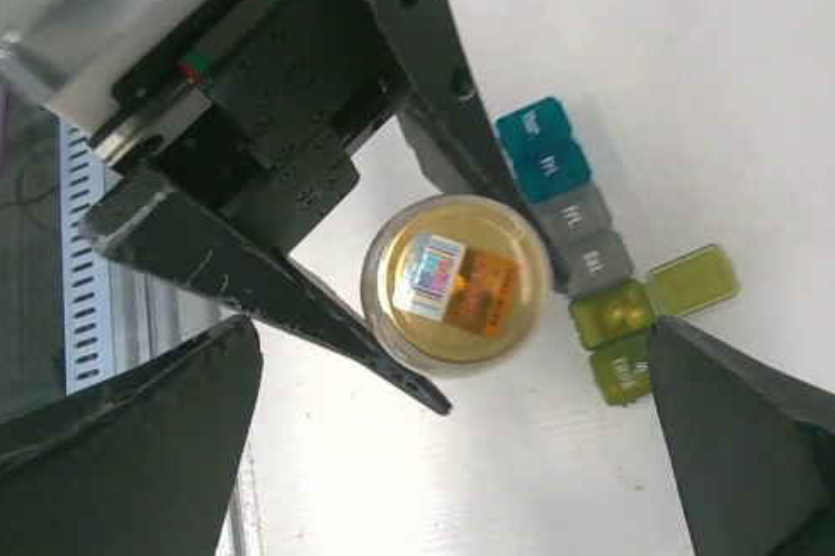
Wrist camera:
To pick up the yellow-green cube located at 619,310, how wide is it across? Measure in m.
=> Approximately 0.025 m.
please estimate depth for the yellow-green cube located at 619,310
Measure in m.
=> It's about 0.341 m away.
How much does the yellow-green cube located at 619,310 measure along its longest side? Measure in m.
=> Roughly 0.039 m at its longest.
